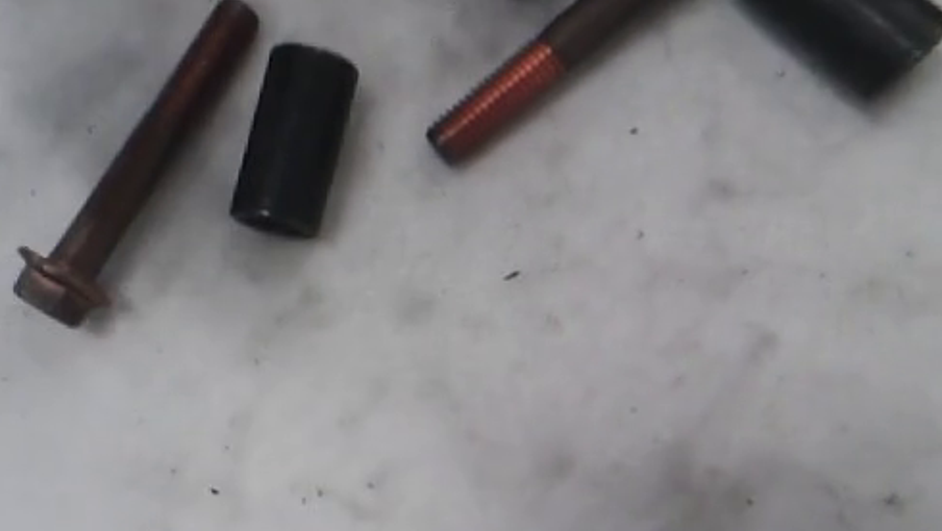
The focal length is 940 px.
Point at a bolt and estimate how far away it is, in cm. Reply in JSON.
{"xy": [141, 158], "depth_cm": 18.8}
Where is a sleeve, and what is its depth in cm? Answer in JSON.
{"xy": [295, 139], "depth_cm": 17.5}
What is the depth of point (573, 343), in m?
0.178
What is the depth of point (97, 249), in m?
0.187
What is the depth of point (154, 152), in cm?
18.8
